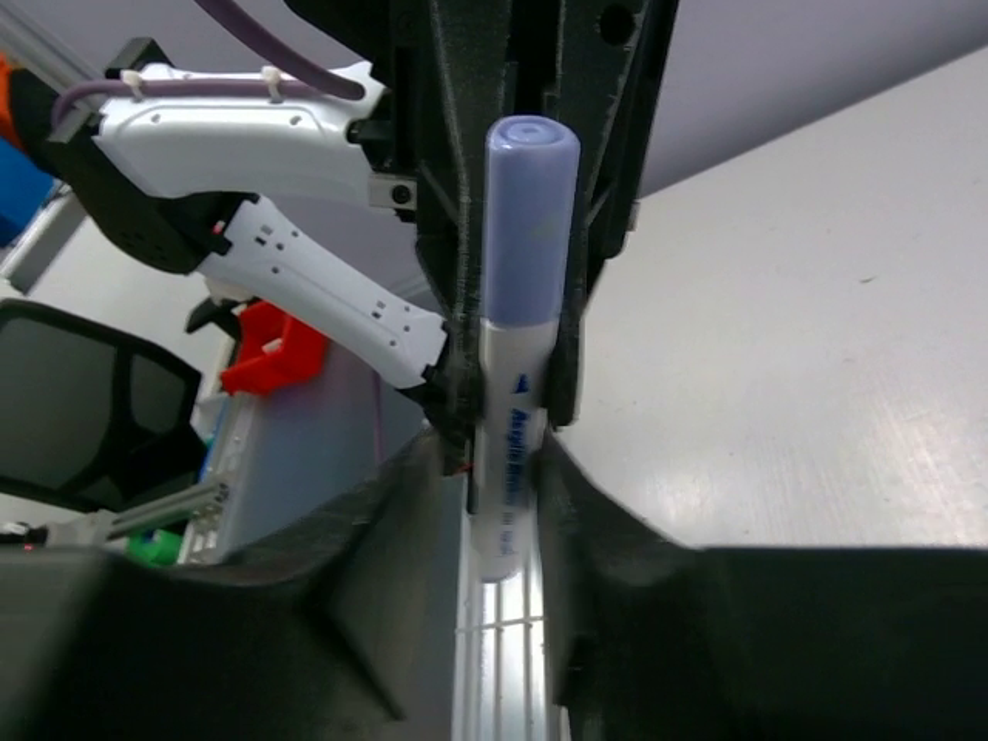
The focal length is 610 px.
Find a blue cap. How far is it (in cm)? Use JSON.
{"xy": [533, 153], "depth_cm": 7.9}
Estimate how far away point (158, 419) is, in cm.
143.4
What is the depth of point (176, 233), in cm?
39.1
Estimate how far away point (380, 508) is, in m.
0.094
